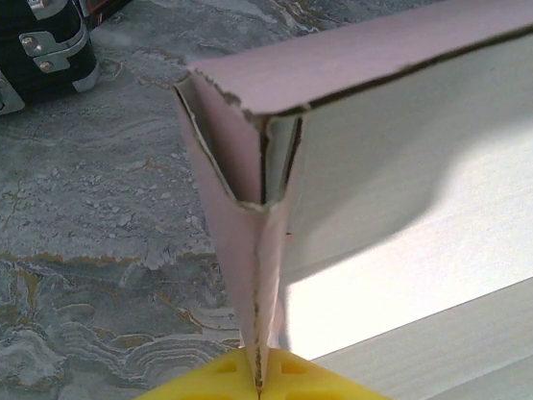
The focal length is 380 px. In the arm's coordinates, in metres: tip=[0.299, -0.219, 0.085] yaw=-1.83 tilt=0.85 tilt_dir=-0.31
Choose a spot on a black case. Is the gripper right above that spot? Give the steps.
Black case: pixel (12, 53)
Spot straight below the gripper: (247, 381)
Offset right in the image ≈ -0.104 m
Offset up in the image ≈ 0.128 m
Image right, in the arm's axes = (cos(yaw), sin(yaw)) = (cos(-1.83), sin(-1.83)) = (-0.256, -0.967)
Image up, in the arm's axes = (-sin(yaw), cos(yaw)) = (0.967, -0.256)
Move = offset right * image right + offset up * image up = -0.104 * (-0.256, -0.967) + 0.128 * (0.967, -0.256) = (0.150, 0.068) m
Goal = tip + move = (0.299, -0.219) + (0.150, 0.068) = (0.449, -0.151) m
Length of the move = sqrt(0.150^2 + 0.068^2) = 0.165 m
Lined up (within 0.02 m)? 0.165 >= 0.02, so no
